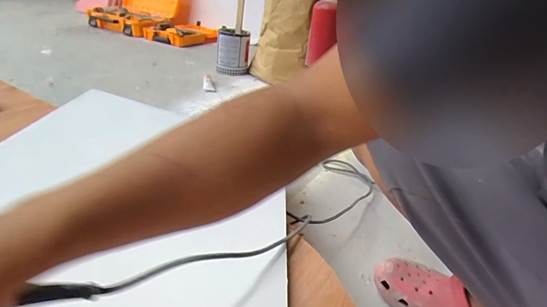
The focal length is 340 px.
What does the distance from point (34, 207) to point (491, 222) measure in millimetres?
410

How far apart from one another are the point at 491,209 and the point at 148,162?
1.141 ft

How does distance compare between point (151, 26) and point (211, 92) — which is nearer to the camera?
point (211, 92)

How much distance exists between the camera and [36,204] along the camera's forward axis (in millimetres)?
200

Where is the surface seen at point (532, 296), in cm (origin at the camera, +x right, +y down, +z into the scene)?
(25.0, 13.8, 34.6)

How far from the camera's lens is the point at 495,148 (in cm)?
35.8

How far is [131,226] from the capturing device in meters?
0.215

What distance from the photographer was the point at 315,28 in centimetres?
129.1

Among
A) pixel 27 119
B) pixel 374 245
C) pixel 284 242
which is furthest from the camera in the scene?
pixel 27 119

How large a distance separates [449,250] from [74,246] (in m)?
0.417

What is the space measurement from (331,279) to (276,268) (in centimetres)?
8.2

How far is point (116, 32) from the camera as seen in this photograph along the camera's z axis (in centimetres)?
239.5

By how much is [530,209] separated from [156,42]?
2.290 metres

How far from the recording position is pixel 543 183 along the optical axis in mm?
303

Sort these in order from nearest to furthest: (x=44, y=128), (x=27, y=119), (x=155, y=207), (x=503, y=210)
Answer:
(x=155, y=207)
(x=503, y=210)
(x=44, y=128)
(x=27, y=119)

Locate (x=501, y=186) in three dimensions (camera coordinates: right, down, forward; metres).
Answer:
(0.232, 0.033, 0.362)

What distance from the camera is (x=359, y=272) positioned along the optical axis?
643mm

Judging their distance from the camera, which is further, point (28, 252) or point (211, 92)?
point (211, 92)

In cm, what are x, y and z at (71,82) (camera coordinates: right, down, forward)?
(-88.5, -31.2, 146.5)

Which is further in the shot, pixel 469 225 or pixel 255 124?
pixel 469 225

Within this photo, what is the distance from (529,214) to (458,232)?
8.2 centimetres

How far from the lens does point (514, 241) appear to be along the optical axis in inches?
13.92

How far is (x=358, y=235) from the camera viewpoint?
0.748 meters
